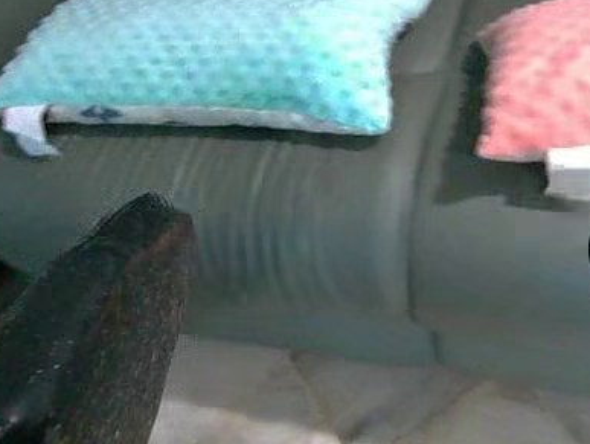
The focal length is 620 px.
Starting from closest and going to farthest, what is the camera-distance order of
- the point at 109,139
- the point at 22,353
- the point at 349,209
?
the point at 22,353
the point at 349,209
the point at 109,139

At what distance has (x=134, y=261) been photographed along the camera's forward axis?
3.08 inches

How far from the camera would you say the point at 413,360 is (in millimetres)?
806

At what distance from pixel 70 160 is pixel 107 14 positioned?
0.539 ft

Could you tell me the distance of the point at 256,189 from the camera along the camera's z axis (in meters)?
0.60

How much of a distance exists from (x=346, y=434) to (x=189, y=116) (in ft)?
1.61

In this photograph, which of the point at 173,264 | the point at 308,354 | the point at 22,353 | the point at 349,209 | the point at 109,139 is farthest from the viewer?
the point at 308,354

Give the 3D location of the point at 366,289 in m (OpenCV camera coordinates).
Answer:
(0.069, 0.063, 0.591)

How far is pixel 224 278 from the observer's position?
2.136 feet

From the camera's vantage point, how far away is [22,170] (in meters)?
0.71

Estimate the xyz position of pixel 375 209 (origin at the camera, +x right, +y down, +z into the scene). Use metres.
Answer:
(0.074, -0.011, 0.559)

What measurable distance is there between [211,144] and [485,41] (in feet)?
1.01

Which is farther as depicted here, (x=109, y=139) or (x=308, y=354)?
(x=308, y=354)

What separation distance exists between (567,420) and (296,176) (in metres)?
0.51

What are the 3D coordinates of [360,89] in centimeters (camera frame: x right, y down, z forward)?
(6.1, -12.2, 56.5)

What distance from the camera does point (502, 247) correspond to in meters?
0.51

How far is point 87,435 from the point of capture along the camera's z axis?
68mm

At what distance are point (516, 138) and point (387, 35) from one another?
0.684 feet

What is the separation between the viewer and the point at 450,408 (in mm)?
849

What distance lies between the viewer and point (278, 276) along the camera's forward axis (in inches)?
24.49

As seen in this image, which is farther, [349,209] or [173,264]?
[349,209]

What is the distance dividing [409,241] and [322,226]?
0.08m

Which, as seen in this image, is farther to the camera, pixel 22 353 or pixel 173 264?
pixel 173 264
